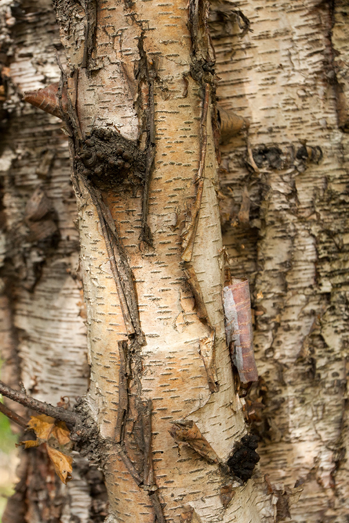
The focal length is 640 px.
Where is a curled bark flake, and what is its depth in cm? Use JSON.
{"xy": [199, 181], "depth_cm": 51.3}
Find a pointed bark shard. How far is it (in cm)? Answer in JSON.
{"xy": [239, 328], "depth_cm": 55.5}
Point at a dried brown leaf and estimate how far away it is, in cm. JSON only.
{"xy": [60, 464], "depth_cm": 57.2}
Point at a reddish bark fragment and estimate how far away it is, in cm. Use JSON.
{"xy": [48, 100], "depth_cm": 54.4}
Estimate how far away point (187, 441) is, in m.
0.512
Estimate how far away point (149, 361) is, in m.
0.513
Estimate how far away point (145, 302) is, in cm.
51.3
